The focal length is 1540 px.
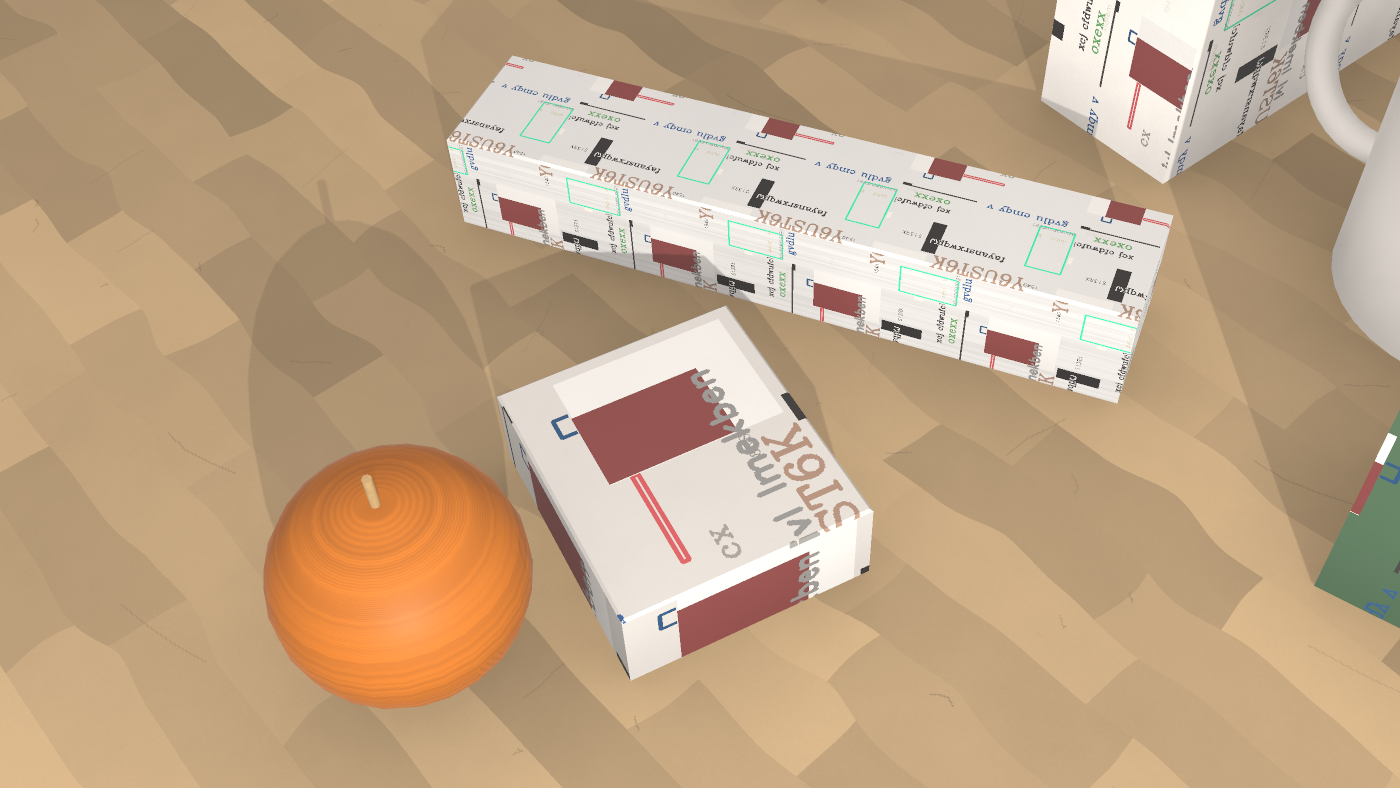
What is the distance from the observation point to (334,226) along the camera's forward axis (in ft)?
1.702

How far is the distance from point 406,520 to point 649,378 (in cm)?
9.3

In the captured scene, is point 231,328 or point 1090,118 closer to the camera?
point 231,328

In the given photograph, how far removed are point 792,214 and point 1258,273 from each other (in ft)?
0.500

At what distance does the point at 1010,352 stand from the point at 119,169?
1.034 ft

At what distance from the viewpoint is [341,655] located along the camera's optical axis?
363mm

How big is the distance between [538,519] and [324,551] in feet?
0.284

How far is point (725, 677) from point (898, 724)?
0.046 m

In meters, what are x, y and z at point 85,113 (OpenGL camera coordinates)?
(-0.224, 0.102, -0.563)

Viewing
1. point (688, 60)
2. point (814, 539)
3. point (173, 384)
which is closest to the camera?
point (814, 539)

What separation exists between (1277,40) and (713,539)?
26.2cm

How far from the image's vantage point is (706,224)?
0.469 m

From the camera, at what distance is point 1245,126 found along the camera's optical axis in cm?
52.6

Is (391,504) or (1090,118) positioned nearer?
(391,504)

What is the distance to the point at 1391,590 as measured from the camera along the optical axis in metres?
0.396

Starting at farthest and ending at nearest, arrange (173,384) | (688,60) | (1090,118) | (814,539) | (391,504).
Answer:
(688,60)
(1090,118)
(173,384)
(814,539)
(391,504)

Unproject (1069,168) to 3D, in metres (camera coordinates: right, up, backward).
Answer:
(0.125, 0.076, -0.522)

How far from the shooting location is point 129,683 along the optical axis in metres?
0.410

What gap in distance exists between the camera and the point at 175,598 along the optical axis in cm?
42.6

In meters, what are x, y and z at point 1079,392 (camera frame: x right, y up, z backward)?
(0.113, 0.000, -0.458)

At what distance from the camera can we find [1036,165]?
523 mm

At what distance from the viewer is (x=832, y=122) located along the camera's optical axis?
1.778 feet

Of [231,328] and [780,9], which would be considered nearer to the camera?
[231,328]
